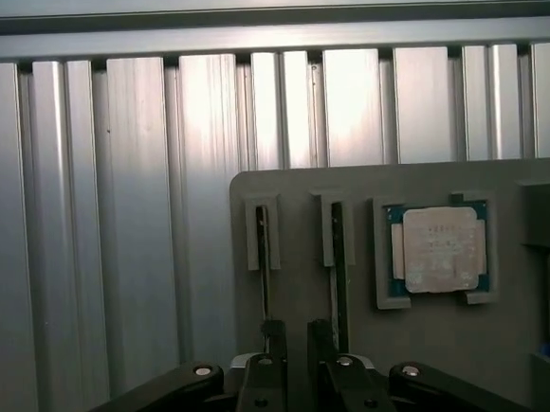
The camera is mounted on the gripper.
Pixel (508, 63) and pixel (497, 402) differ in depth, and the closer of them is pixel (497, 402).
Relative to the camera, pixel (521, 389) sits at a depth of 203mm.
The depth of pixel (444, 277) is 188mm.
